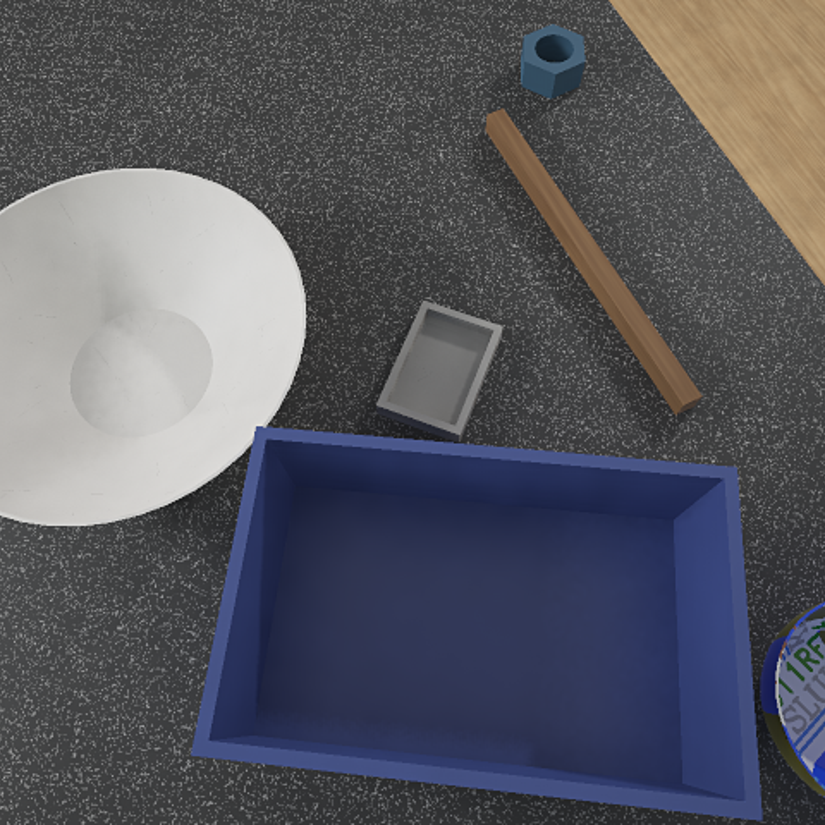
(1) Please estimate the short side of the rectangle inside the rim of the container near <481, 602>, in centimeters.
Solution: 11.8
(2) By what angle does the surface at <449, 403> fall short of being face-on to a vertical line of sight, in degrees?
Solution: 0
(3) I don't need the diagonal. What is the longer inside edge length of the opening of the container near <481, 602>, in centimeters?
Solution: 19.2
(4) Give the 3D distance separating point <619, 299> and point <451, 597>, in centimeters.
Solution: 18.7
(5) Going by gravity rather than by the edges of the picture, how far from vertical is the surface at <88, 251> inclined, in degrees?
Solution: 52
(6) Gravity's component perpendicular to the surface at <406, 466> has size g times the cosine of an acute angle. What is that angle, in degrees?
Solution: 90
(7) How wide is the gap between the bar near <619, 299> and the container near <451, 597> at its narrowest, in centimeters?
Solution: 5.4
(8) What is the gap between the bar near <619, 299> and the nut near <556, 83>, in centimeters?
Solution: 3.5
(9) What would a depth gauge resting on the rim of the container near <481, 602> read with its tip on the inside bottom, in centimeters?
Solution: 7.0
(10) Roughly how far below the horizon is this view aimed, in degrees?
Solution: 67
